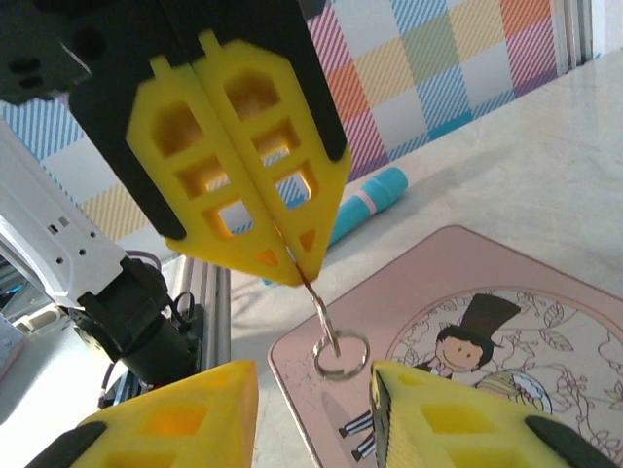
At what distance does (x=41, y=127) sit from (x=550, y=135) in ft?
2.375

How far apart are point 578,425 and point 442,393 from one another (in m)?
0.133

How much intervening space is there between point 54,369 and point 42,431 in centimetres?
13.2

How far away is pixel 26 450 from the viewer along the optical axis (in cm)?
44.5

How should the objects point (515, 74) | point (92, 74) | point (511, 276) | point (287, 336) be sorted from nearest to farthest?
1. point (92, 74)
2. point (511, 276)
3. point (287, 336)
4. point (515, 74)

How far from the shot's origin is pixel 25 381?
581 millimetres

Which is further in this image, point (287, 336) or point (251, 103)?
point (287, 336)

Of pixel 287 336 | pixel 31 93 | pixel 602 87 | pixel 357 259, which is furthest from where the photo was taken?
pixel 602 87

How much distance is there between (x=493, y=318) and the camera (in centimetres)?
21.7

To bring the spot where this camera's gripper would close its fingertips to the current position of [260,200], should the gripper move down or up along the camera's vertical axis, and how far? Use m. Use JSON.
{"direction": "up", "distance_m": 0.043}

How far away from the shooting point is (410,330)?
9.32 inches

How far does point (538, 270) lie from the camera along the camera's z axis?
229 mm

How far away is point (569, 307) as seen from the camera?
0.201 meters

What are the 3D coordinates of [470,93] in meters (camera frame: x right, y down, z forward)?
(0.298, -0.258, 0.691)

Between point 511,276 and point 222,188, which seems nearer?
point 222,188

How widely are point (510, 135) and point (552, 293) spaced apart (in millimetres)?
402

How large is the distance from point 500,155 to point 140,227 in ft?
1.942

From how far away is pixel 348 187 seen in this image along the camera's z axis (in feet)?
2.056

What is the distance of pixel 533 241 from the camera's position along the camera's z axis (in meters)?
0.365

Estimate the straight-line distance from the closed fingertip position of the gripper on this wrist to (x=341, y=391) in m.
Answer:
0.143

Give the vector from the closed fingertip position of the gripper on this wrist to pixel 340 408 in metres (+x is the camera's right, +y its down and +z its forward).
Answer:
(0.017, 0.062, 0.122)

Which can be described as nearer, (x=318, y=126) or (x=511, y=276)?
(x=318, y=126)

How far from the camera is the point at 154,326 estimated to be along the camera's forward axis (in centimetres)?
39.4

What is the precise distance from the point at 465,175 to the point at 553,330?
1.147 feet

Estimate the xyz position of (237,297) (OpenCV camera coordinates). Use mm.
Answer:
(-94, 84, 512)

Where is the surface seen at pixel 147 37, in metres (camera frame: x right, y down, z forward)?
(-0.032, -0.039, 0.075)

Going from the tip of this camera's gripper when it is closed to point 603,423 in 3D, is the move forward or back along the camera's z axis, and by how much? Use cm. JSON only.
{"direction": "forward", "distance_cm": 6.3}
